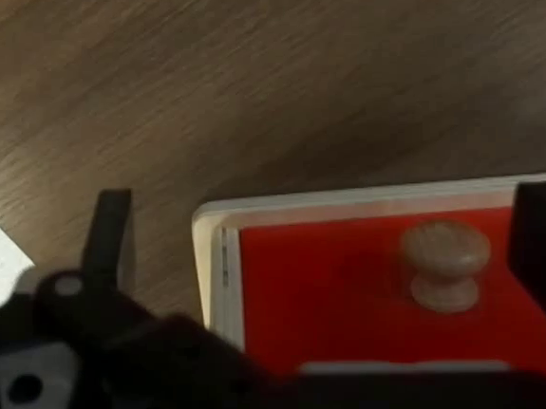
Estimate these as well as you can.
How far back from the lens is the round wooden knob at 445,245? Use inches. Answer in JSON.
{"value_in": 7.3}
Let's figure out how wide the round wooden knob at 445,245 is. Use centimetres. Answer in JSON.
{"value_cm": 2.0}
